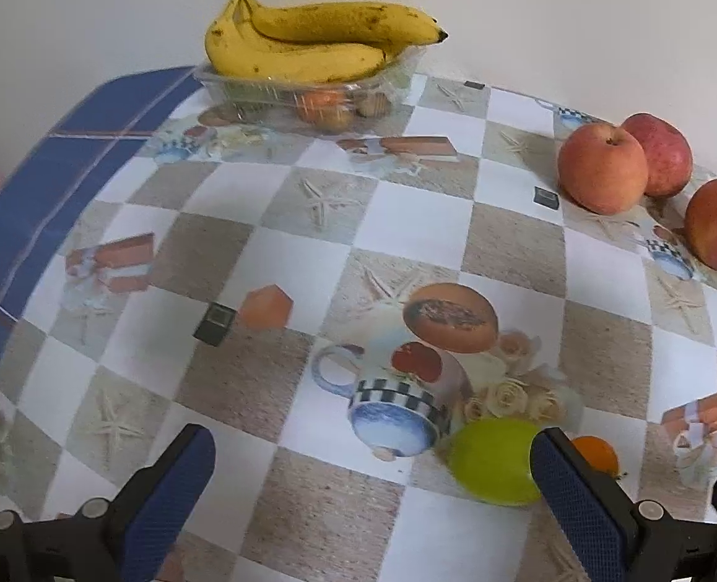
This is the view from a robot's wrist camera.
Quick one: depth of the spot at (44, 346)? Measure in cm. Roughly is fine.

Around 20 centimetres.

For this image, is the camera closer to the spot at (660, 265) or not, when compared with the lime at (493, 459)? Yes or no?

No.

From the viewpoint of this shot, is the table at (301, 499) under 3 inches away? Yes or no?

No.

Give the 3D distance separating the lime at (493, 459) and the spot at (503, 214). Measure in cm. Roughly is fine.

Around 16 centimetres.

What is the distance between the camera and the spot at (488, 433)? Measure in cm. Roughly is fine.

Around 14 centimetres.

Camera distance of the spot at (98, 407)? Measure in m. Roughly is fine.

Around 0.18 metres.

